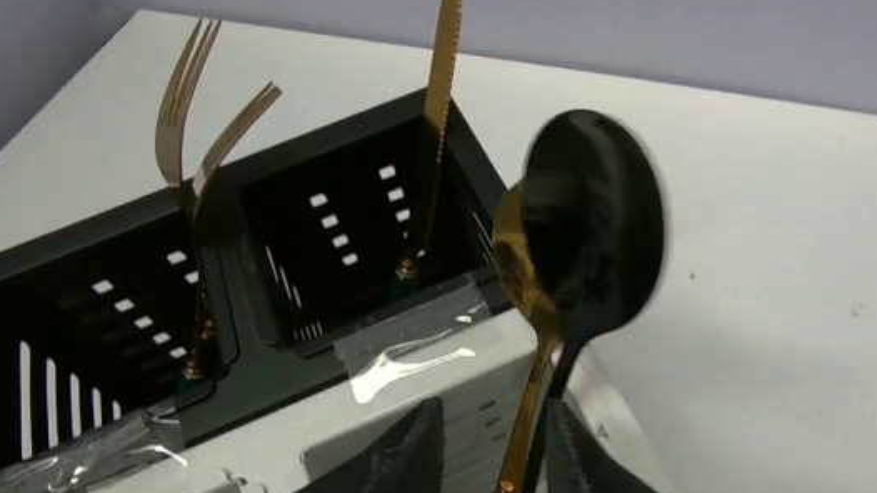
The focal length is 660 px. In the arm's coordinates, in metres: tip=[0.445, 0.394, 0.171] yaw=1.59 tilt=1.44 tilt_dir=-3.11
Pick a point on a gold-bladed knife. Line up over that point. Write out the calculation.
Gold-bladed knife: at (447, 30)
Spot straight below the gripper: (519, 485)
Error right in the picture ≈ -0.018 m
Error up in the picture ≈ 0.143 m
Picture right, in the arm's axes = (cos(yaw), sin(yaw)) = (cos(1.59), sin(1.59)) = (-0.019, 1.000)
Picture up, in the arm's axes = (-sin(yaw), cos(yaw)) = (-1.000, -0.019)
Move = error right × picture right + error up × picture up = -0.018 × (-0.019, 1.000) + 0.143 × (-1.000, -0.019) = (-0.143, -0.021) m
New position = tip + move = (0.445, 0.394) + (-0.143, -0.021) = (0.302, 0.373) m
Distance to move = √((-0.143)² + (-0.021)²) = 0.145 m
Lined up already (within 0.02 m)? 0.145 ≥ 0.02, so no
